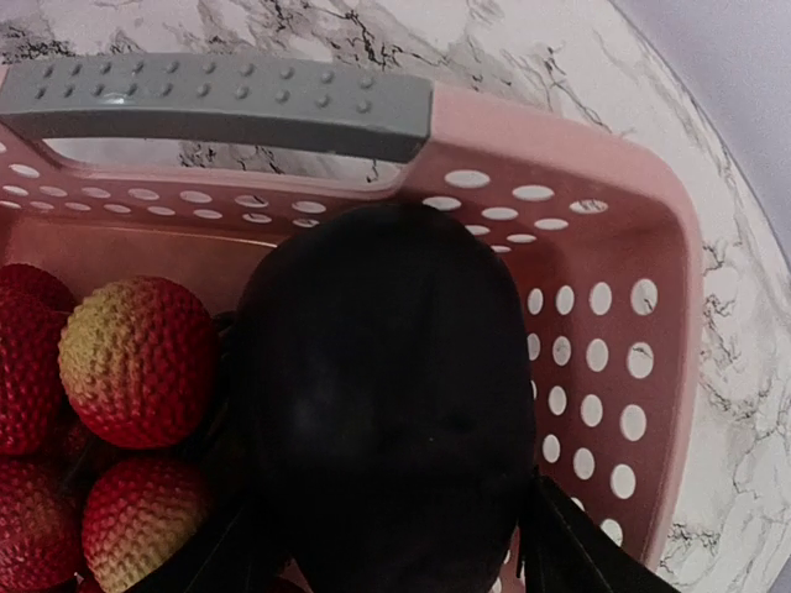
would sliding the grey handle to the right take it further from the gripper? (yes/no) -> no
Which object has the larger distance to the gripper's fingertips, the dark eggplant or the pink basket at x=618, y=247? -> the pink basket
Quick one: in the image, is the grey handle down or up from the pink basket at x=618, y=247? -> up
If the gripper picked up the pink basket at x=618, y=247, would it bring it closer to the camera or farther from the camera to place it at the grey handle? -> closer
